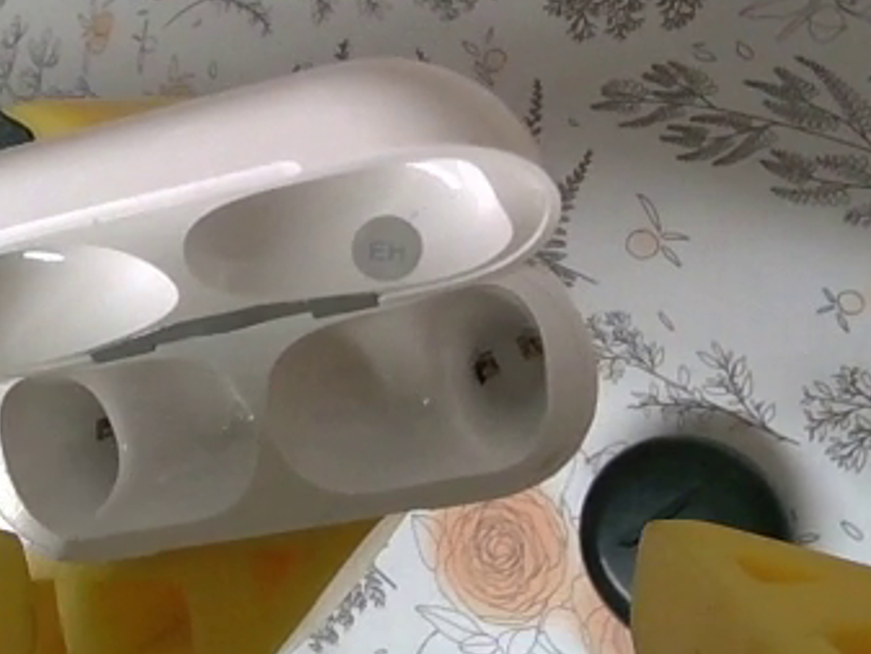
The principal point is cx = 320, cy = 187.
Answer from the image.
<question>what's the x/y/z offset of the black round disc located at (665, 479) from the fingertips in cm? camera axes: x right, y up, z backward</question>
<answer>[8.1, -3.3, -14.5]</answer>
